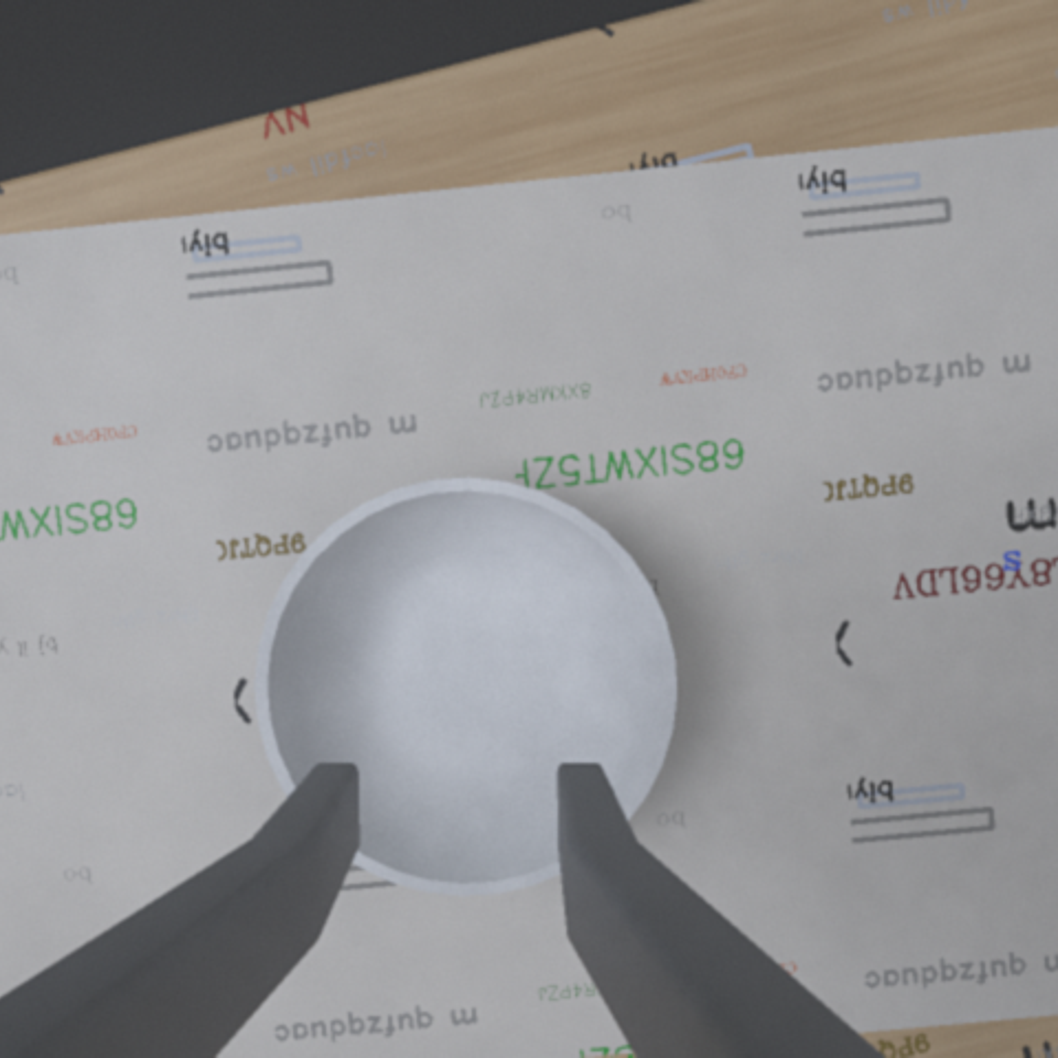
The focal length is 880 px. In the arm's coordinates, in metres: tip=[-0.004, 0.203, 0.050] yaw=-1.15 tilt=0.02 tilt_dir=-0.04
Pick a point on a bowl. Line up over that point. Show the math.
Bowl: pixel (466, 677)
Spot straight below the gripper: (480, 675)
Error right in the image ≈ -0.004 m
Error up in the image ≈ 0.000 m
Image right, in the arm's axes = (cos(yaw), sin(yaw)) = (cos(-1.15), sin(-1.15)) = (0.408, -0.913)
Image up, in the arm's axes = (-sin(yaw), cos(yaw)) = (0.913, 0.408)
Move = error right · image right + error up · image up = -0.004 · (0.408, -0.913) + 0.000 · (0.913, 0.408) = (-0.002, 0.004) m
Goal = tip + move = (-0.004, 0.203) + (-0.002, 0.004) = (-0.006, 0.207) m
Distance to move = √((-0.002)² + 0.004²) = 0.004 m
Lined up to begin with (within 0.02 m)? 0.004 < 0.02, so yes
